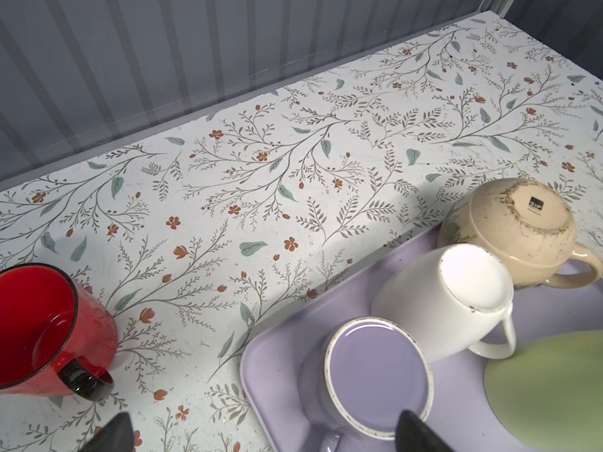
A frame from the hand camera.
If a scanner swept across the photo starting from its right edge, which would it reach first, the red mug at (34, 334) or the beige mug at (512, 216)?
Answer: The beige mug
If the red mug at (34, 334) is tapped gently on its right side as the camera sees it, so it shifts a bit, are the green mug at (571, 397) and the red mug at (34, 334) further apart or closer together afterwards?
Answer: Further apart
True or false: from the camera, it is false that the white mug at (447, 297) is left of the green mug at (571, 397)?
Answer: False
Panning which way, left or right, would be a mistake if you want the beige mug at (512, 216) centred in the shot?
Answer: Left
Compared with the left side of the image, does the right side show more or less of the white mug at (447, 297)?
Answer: More
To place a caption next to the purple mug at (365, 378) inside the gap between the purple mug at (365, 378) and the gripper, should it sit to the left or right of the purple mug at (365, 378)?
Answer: Left
